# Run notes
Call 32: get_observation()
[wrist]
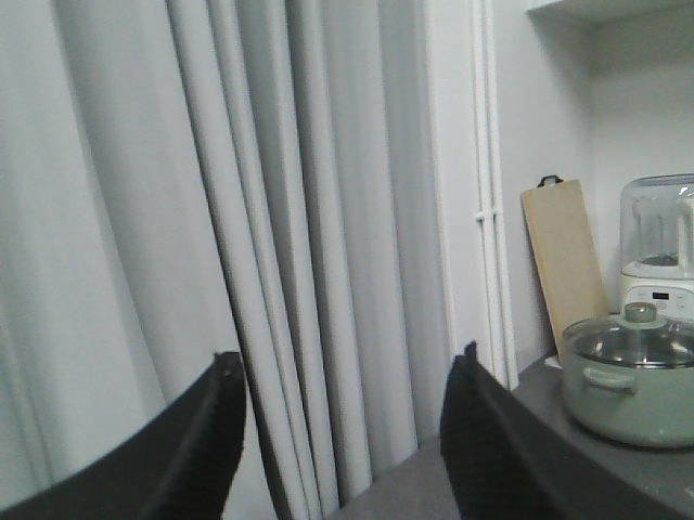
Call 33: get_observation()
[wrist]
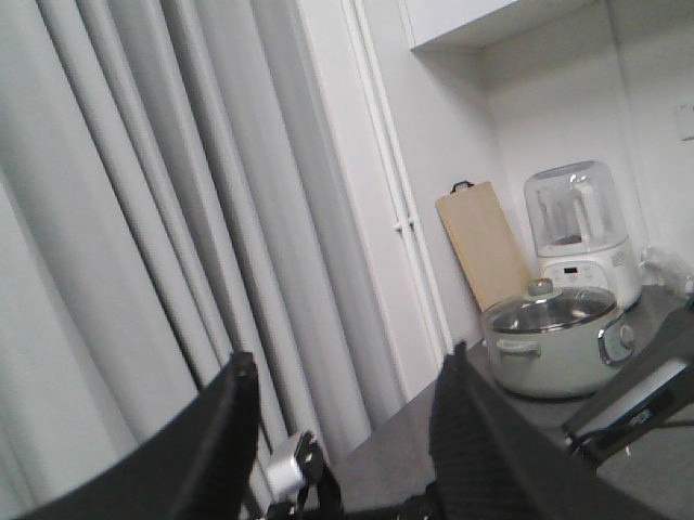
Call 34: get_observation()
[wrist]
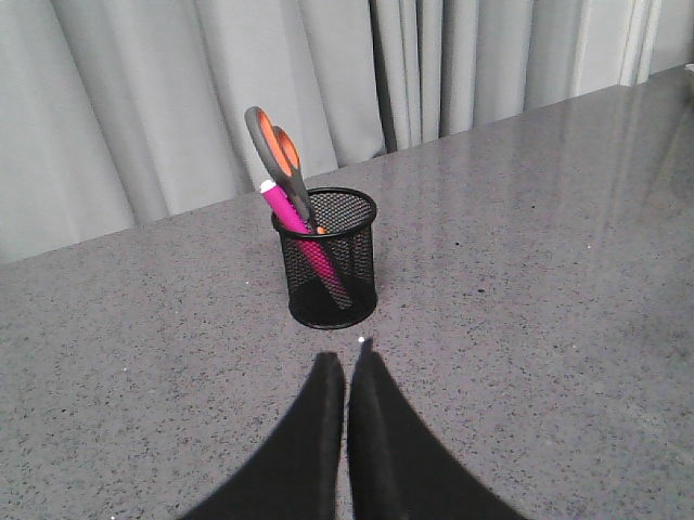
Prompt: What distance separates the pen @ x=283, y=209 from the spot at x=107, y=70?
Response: 11.9 in

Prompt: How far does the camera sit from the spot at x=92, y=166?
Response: 23.2 in

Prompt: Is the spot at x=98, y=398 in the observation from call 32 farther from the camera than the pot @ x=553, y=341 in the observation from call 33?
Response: No

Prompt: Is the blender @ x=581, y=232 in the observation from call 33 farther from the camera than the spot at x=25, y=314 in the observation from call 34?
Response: Yes

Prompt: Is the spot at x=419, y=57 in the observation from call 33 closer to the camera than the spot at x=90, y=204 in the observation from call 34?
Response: No

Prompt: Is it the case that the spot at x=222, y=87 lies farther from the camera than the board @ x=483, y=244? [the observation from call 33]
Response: No

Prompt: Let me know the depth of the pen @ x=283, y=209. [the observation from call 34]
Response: 16.8 in

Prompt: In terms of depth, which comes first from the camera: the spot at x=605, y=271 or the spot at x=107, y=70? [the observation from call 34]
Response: The spot at x=605, y=271

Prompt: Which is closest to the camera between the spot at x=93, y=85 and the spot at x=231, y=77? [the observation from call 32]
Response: The spot at x=93, y=85

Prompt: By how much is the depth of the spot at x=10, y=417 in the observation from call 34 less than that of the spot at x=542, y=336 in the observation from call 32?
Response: 31.5 in

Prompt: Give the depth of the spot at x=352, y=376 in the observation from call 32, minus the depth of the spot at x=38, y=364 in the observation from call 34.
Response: 13.7 in

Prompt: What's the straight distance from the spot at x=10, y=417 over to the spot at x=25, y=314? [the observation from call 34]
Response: 5.4 in

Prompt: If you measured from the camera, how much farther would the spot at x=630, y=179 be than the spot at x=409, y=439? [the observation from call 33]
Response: 15.7 in

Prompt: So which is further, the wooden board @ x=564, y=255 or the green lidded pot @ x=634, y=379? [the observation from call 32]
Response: The wooden board

